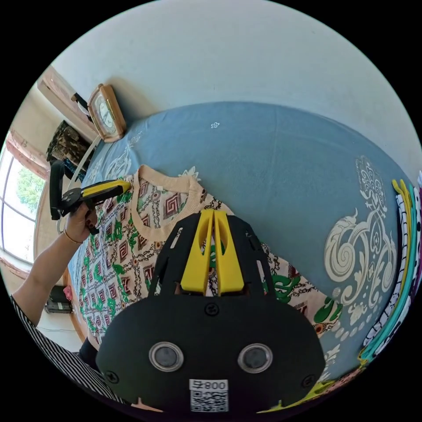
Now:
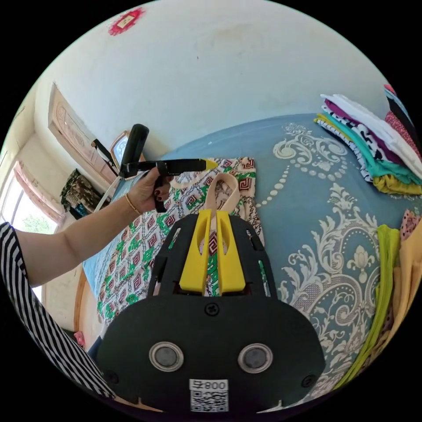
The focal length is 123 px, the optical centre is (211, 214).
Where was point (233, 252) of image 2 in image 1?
moved
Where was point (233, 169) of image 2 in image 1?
hidden
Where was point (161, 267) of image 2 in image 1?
on the gripper
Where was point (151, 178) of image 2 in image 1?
moved
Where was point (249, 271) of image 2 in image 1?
on the gripper
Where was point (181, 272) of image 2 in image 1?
on the gripper
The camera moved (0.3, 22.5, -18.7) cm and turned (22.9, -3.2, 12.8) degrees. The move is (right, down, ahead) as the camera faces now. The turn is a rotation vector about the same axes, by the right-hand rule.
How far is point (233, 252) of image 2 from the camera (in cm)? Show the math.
In image 1: it moved, so can't triangulate
Depth ≈ 7.7 cm
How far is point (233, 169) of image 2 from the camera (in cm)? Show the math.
In image 1: hidden, so can't triangulate
Depth ≈ 31.0 cm
